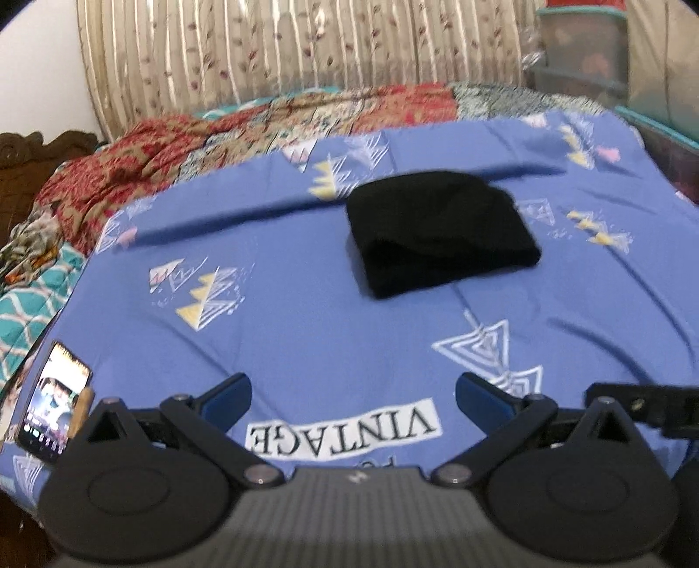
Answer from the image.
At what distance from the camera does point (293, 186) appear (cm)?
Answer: 58.8
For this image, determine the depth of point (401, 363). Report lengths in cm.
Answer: 29.3
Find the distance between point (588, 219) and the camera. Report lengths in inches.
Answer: 16.7
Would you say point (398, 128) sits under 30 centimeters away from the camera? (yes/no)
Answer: no
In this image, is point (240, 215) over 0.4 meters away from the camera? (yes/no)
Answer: yes
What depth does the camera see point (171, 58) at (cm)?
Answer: 90.3
